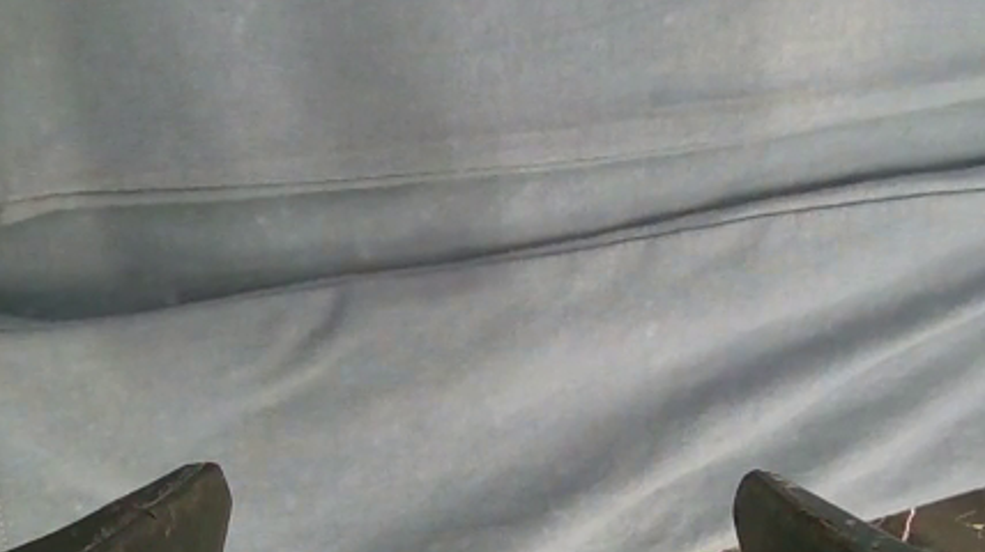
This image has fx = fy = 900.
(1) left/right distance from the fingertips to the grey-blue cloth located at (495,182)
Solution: Right: 0.2 cm
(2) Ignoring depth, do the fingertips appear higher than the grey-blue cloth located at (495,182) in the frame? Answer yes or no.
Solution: No
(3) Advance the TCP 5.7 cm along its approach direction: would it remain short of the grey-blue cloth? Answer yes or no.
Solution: Yes
